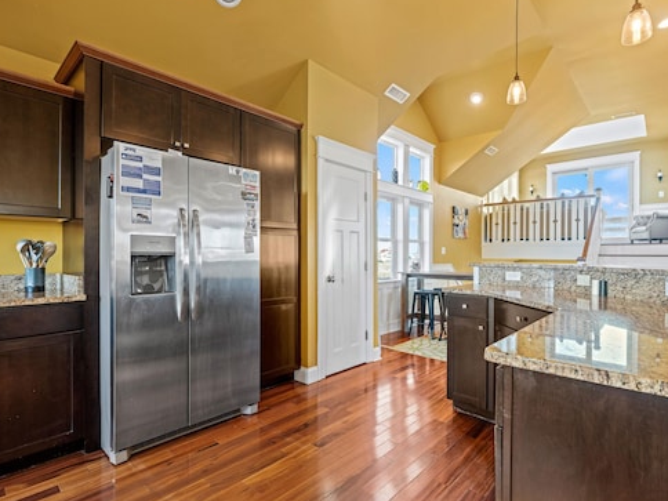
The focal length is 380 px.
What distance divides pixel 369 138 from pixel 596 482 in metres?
3.79

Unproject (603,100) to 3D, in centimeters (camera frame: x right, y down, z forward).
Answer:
(453, -251, 610)

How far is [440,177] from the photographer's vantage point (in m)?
6.79

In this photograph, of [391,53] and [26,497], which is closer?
[26,497]

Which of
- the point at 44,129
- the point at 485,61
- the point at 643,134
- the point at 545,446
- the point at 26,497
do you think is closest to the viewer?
the point at 545,446

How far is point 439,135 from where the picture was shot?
21.9 feet

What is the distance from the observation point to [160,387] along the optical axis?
2425mm

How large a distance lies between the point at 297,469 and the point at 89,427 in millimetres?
1318

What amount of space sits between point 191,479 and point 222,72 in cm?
318

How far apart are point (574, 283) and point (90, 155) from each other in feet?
11.0

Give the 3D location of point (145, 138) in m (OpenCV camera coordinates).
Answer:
(-1.27, -0.76, 2.64)

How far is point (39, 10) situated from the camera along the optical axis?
2659 millimetres

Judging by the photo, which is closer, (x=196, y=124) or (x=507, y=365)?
(x=507, y=365)

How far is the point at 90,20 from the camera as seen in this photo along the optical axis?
281cm

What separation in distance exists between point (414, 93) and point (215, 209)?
3.08 m

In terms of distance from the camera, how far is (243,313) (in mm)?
2857

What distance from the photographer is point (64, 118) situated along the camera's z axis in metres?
2.59

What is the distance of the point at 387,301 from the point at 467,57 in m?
3.43

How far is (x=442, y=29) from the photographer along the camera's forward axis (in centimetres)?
377

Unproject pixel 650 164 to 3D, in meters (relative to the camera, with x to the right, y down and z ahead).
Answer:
(7.23, -1.94, 8.23)

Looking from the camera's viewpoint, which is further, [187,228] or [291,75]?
[291,75]

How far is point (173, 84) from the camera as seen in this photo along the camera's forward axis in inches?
110

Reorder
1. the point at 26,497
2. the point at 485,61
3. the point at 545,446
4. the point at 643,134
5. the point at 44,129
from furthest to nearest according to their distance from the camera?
the point at 643,134 > the point at 485,61 > the point at 44,129 > the point at 26,497 > the point at 545,446
